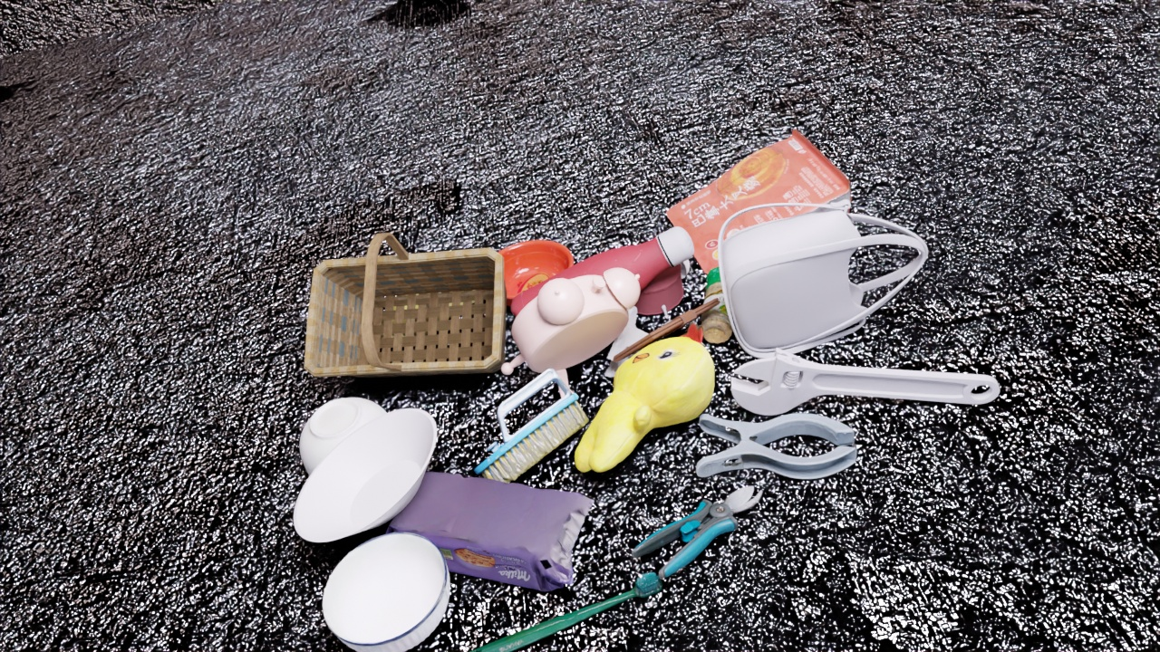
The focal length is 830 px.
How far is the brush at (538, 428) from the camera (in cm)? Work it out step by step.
Edges: (474, 472), (575, 393)
True size parallel to the image plane ≈ 14.0 cm
Size in the image = √((575 - 474)² + (472 - 393)²) = 128 px
Distance from the camera = focal length × true size / size in the image = 830 × 14.0 / 128 = 90.8 cm
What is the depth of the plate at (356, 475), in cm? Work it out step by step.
Edges: (305, 540), (431, 415)
True size parallel to the image plane ≈ 18.4 cm
Size in the image = √((431 - 305)² + (540 - 415)²) = 177 px
Distance from the camera = focal length × true size / size in the image = 830 × 18.4 / 177 = 86.3 cm
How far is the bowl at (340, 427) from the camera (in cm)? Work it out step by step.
Edges: (303, 465), (378, 404)
True size parallel to the image plane ≈ 11.3 cm
Size in the image = √((378 - 303)² + (465 - 404)²) = 97 px
Distance from the camera = focal length × true size / size in the image = 830 × 11.3 / 97 = 96.7 cm
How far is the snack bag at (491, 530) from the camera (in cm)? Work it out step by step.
Edges: (388, 528), (573, 568)
True size parallel to the image plane ≈ 19.1 cm
Size in the image = √((573 - 388)² + (568 - 528)²) = 189 px
Distance from the camera = focal length × true size / size in the image = 830 × 19.1 / 189 = 83.9 cm
